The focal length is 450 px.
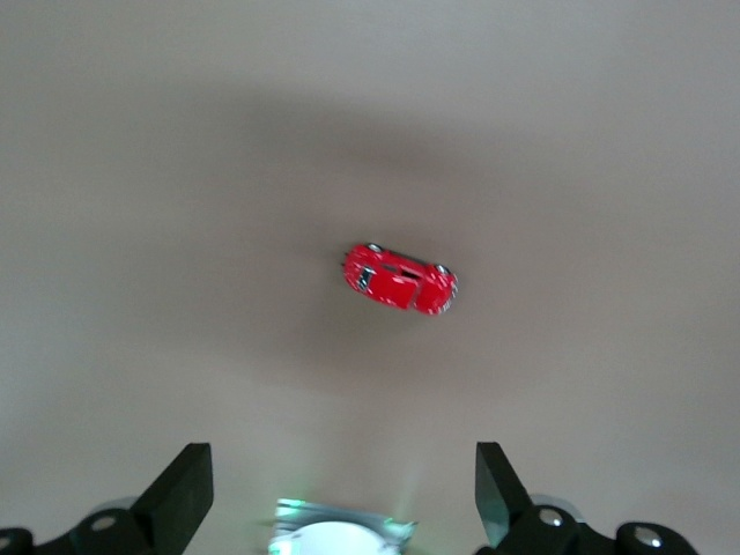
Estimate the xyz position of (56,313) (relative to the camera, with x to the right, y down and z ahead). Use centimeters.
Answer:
(-29.9, 3.0, 41.8)

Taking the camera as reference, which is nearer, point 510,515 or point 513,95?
point 510,515

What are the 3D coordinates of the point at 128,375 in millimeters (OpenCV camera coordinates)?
(-243, 92, 443)

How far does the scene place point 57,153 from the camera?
0.344 m

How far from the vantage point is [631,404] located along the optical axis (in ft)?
1.353

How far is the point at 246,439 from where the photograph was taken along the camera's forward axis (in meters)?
0.472

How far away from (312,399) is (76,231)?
25.6 centimetres

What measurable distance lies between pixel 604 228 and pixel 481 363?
0.155 m

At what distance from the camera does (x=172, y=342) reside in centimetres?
42.1

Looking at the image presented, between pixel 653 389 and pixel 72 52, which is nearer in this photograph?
pixel 72 52

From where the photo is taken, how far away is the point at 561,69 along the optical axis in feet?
0.942

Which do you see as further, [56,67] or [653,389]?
[653,389]

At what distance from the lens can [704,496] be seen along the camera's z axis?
18.00 inches

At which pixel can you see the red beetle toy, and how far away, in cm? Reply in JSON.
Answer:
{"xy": [400, 279], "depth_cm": 34.1}

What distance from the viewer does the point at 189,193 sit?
348 mm

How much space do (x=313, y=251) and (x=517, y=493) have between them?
27.5 cm

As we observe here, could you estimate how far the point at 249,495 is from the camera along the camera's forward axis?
514mm

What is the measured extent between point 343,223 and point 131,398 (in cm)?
29.8
